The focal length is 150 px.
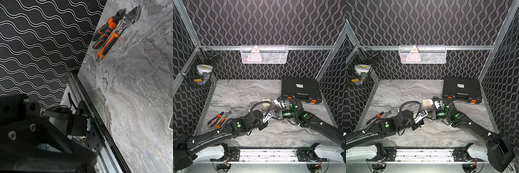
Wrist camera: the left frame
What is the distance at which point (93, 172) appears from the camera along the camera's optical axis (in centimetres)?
8.2

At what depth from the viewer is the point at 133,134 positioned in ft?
1.101

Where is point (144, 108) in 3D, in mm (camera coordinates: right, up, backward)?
(123, -44, -325)

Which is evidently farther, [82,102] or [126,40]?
[82,102]

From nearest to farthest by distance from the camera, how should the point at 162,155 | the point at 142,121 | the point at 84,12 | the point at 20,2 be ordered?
1. the point at 162,155
2. the point at 142,121
3. the point at 20,2
4. the point at 84,12

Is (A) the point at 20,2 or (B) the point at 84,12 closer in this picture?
(A) the point at 20,2

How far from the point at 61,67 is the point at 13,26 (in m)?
0.245

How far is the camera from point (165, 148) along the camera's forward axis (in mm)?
267

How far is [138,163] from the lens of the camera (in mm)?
310

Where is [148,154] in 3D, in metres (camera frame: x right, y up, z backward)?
(0.120, -0.122, -0.294)

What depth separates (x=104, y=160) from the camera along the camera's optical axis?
399 millimetres

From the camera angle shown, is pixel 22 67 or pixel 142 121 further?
pixel 22 67

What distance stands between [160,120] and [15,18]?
1.884 feet

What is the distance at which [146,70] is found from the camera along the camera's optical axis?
1.119 feet

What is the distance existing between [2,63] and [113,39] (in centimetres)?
45.5

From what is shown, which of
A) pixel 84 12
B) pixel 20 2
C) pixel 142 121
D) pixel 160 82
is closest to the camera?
pixel 160 82

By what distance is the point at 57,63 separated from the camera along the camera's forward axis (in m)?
0.701

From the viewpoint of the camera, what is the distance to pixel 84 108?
0.535m

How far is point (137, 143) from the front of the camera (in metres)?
0.323

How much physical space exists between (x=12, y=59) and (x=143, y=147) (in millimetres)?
572

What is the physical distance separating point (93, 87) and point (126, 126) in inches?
8.13

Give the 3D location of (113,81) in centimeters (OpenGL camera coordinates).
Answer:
(7.7, 1.4, -44.3)

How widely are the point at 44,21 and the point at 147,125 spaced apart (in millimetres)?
519
